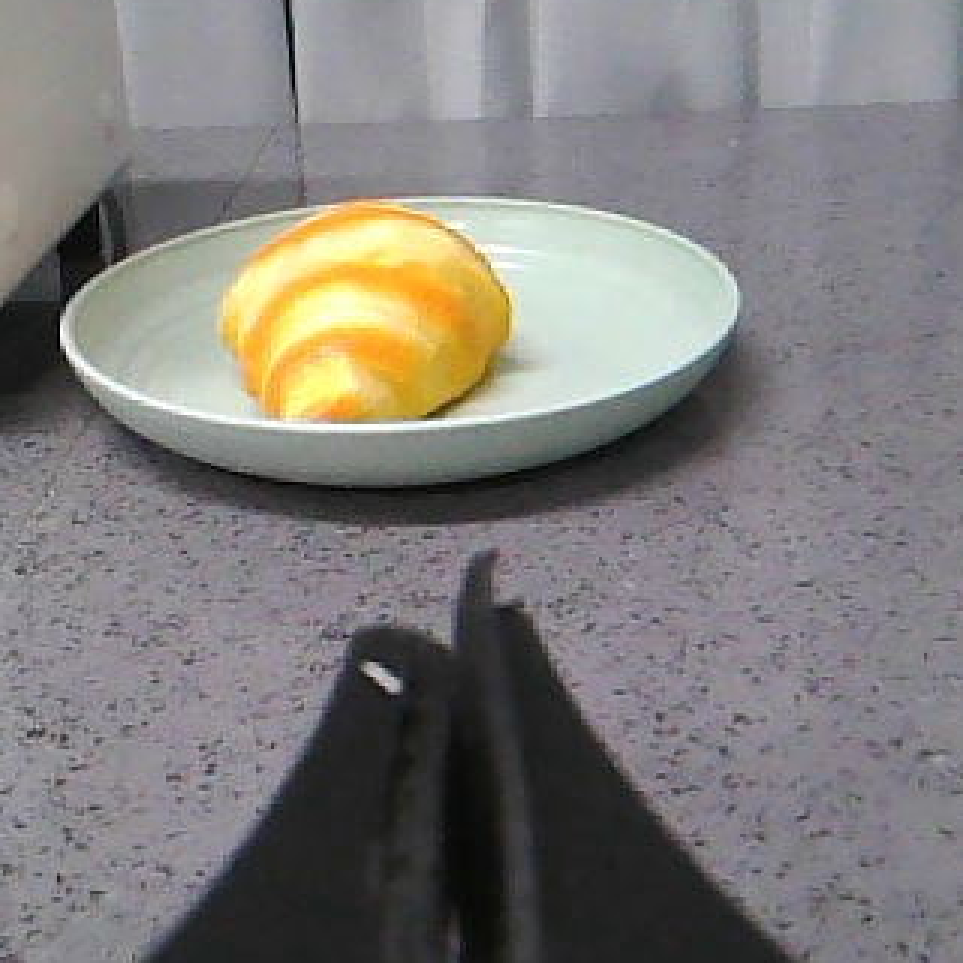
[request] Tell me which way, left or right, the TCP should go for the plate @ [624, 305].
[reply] right
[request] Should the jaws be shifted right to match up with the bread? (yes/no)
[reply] no
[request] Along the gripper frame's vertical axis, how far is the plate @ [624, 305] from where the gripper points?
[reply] down 8.6 cm
